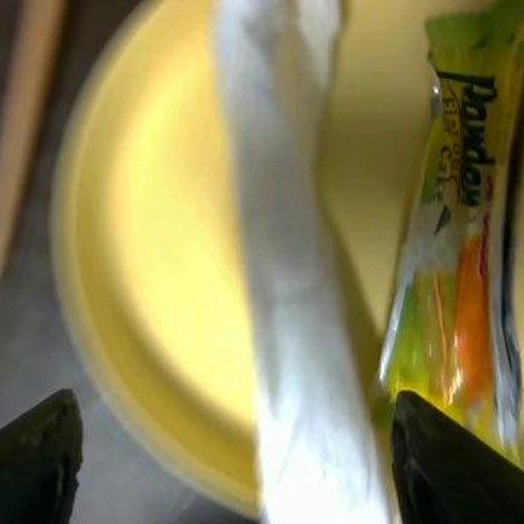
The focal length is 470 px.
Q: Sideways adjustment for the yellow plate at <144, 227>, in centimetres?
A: left: 3 cm
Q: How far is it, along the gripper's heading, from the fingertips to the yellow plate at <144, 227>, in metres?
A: approximately 0.08 m
